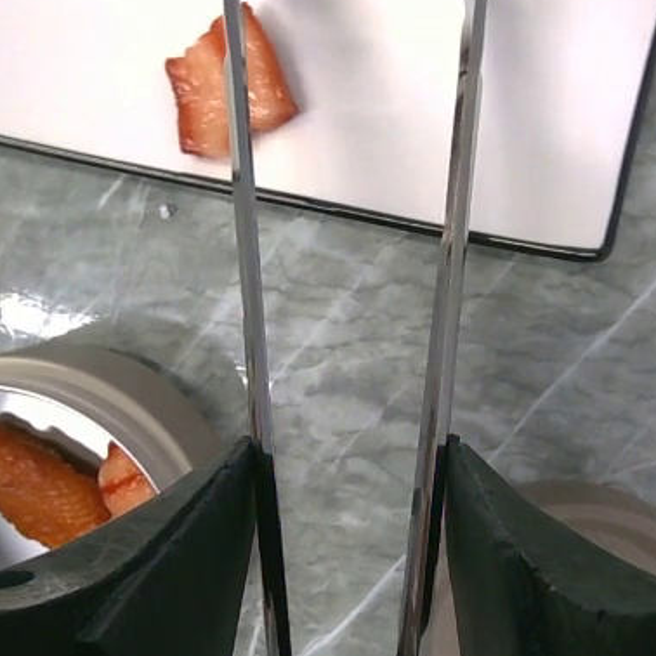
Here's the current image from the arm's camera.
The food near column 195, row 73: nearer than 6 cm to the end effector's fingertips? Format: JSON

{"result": false}

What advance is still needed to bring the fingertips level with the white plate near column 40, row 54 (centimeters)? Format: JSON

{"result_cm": 12.0}

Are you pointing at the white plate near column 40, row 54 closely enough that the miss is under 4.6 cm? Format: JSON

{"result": false}

